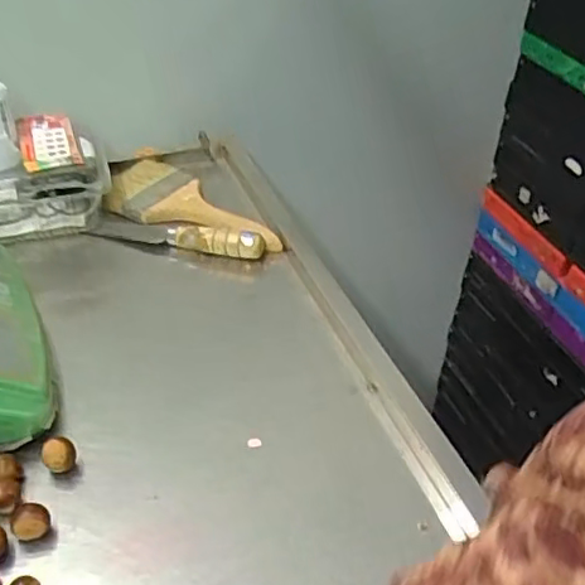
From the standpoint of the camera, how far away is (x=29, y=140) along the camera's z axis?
666 mm

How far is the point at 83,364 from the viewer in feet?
1.922

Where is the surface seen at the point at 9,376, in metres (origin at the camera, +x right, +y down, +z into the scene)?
(-0.200, 0.059, 0.509)

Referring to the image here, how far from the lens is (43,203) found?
2.251ft

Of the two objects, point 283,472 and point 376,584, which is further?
point 283,472

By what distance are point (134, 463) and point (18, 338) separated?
0.135 metres

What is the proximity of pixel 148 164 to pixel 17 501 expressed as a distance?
0.422m

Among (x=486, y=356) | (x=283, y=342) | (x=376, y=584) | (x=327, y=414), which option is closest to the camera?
(x=376, y=584)

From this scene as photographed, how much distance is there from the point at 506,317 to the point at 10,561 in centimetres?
90.7

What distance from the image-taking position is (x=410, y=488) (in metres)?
0.501

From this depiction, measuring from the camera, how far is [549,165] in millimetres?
952

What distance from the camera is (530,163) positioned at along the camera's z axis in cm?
98.1

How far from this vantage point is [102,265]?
0.717 m

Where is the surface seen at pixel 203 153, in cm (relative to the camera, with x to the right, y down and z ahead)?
(-10.1, -15.8, 83.7)

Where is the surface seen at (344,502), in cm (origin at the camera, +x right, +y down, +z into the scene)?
(3.6, 14.3, 49.6)

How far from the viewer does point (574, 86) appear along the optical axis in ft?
2.966

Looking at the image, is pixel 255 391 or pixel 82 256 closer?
pixel 255 391

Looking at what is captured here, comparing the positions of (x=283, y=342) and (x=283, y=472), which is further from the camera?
(x=283, y=342)

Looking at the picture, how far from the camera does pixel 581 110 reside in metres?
0.903

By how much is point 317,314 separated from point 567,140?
46.0cm

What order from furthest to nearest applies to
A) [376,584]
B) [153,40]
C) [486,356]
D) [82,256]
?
[486,356] → [153,40] → [82,256] → [376,584]

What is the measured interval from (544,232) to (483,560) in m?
0.790

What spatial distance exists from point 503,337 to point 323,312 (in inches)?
25.24
